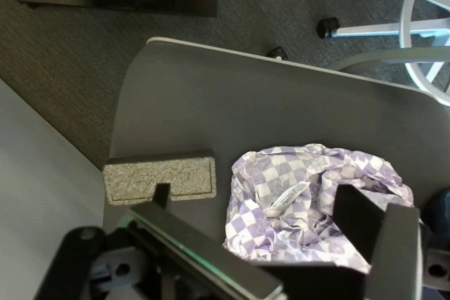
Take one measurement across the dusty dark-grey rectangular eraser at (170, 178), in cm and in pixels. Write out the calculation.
True size ≈ 12.6 cm
Edge pixels: (104, 182), (215, 176)
Size in the image = √((215 - 104)² + (182 - 176)²) = 111 px
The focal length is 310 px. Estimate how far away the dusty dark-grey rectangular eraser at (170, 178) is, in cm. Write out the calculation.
Distance = focal length · true size / size in the image = 310 · 12.6 / 111 = 35.2 cm
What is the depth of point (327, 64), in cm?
117.7
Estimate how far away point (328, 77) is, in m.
0.359
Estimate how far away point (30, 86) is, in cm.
109.1
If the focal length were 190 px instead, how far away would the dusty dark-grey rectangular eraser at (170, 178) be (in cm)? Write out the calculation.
Distance = focal length · true size / size in the image = 190 · 12.6 / 111 = 21.6 cm
